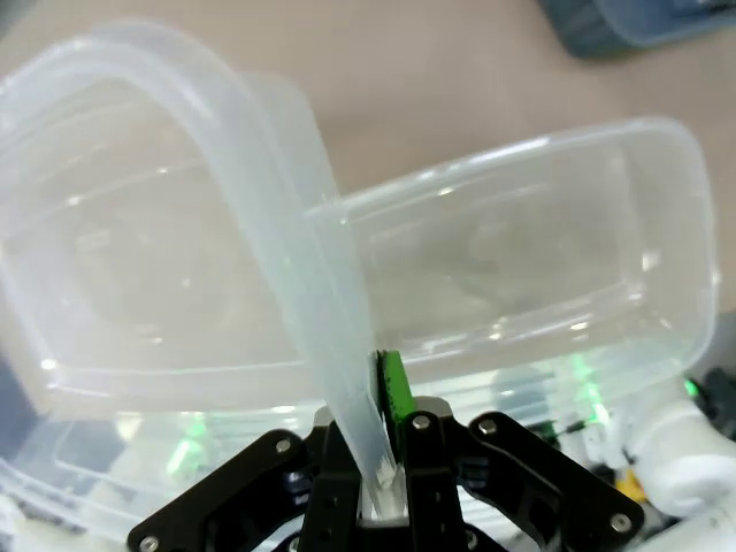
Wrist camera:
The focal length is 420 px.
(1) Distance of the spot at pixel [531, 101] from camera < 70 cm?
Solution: yes
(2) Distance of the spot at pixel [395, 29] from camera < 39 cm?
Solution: yes
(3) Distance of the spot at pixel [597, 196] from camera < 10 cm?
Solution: no
